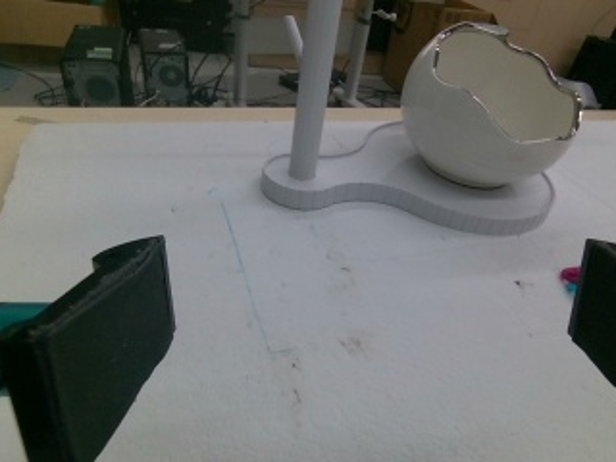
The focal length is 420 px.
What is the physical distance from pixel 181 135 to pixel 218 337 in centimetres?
21.7

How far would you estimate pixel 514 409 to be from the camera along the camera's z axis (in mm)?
194

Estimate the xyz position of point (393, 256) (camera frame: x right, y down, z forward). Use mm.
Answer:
(57, 17, 272)

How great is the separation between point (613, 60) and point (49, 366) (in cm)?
314.9

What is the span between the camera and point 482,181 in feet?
1.027

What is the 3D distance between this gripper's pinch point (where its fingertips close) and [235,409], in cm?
10.8

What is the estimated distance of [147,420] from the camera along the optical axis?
17.3cm

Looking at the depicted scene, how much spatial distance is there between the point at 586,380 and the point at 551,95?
23.1cm

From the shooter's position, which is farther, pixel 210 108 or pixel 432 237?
pixel 210 108

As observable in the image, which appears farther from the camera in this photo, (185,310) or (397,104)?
(397,104)

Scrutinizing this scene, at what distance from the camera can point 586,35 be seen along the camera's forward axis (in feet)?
8.452

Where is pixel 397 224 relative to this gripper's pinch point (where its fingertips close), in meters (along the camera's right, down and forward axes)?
(0.050, -0.012, 0.188)

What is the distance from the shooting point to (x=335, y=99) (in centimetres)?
220.6

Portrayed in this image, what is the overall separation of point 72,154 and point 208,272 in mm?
165

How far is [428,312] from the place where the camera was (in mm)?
237

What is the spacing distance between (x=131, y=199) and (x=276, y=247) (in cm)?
10.6

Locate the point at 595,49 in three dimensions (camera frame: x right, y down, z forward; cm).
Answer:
(178.2, -112.7, 247.6)

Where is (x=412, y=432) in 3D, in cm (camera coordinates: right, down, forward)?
(4.6, 8.8, 18.1)

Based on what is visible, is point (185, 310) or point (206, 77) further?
point (206, 77)

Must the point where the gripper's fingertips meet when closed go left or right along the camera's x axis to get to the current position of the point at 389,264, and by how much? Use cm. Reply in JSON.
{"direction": "right", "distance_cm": 3.7}

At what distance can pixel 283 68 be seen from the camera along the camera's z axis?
2482 millimetres

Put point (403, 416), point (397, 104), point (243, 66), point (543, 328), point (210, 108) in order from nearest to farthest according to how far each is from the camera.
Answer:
point (403, 416) < point (543, 328) < point (210, 108) < point (243, 66) < point (397, 104)

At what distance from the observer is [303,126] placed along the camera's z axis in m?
0.284

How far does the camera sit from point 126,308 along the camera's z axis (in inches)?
2.86

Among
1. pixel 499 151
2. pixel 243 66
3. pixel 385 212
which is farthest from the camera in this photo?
pixel 243 66

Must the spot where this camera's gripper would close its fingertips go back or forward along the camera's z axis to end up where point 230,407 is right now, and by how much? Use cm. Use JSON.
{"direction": "forward", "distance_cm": 6.8}

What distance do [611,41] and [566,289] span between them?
2931 millimetres
